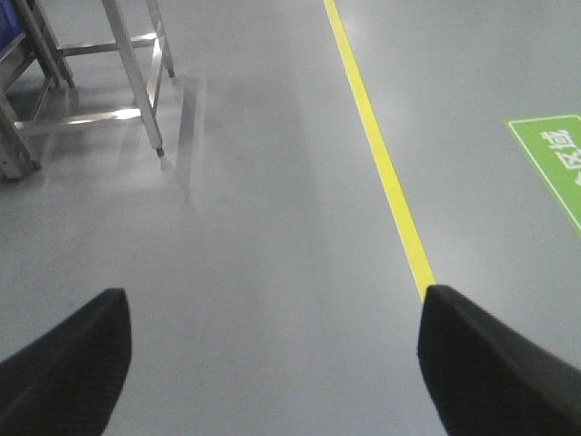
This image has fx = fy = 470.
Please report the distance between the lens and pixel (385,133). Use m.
The camera is 1.770 metres from pixel (385,133).
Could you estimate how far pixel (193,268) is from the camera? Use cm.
Roughly 140.0 centimetres.
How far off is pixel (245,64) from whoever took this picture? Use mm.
About 2168 millimetres.
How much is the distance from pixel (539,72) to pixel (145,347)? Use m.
Estimated: 1.861 metres.
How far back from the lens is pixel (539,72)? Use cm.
198.6 centimetres, roughly.
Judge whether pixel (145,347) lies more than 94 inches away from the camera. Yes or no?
no
